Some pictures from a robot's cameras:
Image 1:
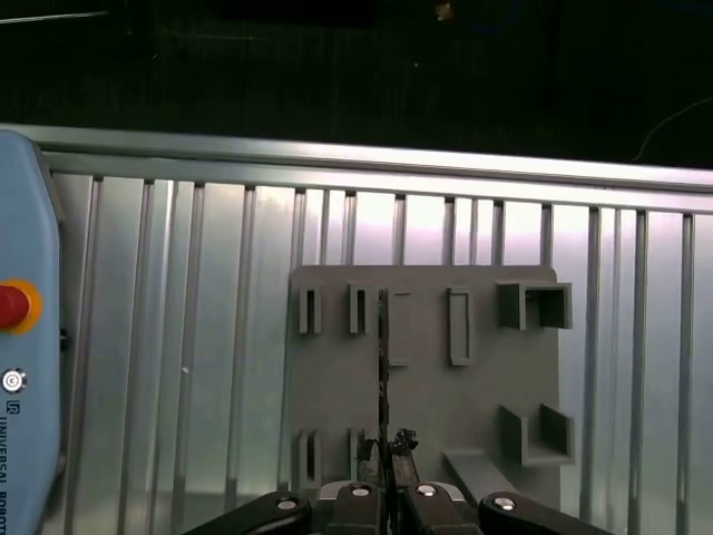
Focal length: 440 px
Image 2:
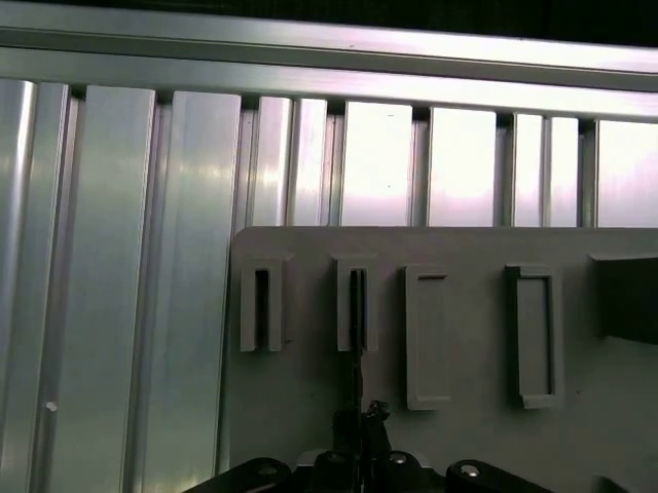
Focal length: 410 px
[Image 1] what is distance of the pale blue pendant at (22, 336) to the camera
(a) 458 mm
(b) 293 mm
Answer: b
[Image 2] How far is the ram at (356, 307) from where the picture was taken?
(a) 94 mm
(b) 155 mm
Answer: b
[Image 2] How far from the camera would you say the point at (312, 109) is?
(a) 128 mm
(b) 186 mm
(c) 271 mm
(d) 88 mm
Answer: b
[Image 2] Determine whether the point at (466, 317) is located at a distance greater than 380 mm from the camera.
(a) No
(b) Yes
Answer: a
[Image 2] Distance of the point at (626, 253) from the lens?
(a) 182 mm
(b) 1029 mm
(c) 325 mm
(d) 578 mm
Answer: a
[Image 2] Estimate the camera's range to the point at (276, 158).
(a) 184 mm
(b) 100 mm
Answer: a
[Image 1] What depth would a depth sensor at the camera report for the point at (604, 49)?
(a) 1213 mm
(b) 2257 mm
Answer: a
